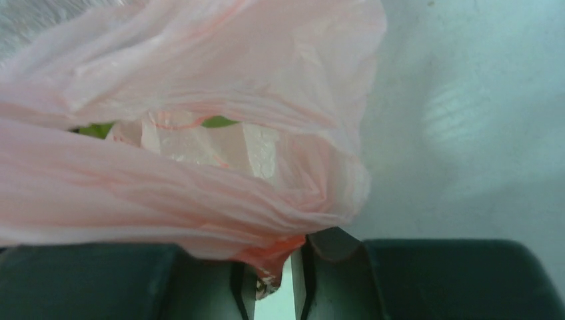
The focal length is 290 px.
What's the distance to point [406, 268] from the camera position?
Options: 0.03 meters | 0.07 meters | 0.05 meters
0.03 meters
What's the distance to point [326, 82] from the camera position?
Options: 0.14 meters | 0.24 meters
0.14 meters
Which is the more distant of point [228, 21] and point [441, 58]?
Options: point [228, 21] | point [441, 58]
point [228, 21]
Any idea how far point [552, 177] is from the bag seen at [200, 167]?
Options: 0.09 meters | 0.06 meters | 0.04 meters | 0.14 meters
0.14 meters
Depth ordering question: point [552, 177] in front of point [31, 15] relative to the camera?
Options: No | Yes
Yes
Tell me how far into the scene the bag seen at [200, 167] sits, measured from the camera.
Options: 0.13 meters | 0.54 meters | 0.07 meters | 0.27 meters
0.13 meters
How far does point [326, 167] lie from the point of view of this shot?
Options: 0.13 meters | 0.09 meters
0.13 meters
